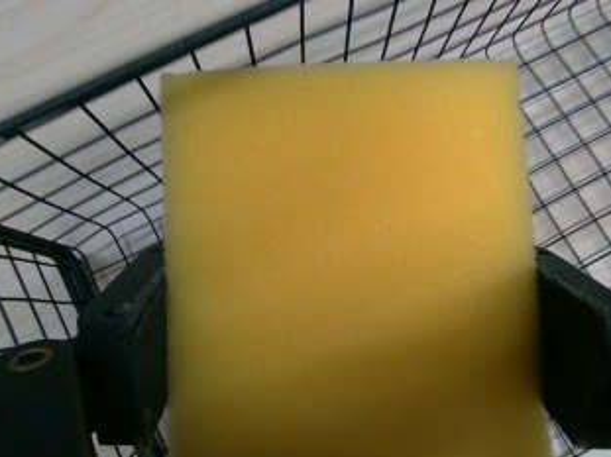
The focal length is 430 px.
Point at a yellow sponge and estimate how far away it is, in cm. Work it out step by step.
Position in the image: (344, 265)
Edges: (167, 273), (533, 264)
Apparent size = √((533 − 167)² + (273 − 264)²) = 366 px
Real size ≈ 6.2 cm
Distance = focal length × real size ÷ apparent size = 430 × 6.2 ÷ 366 = 7.3 cm
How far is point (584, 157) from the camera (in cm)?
16.1
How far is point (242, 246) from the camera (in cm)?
6.9
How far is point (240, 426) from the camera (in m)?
0.07
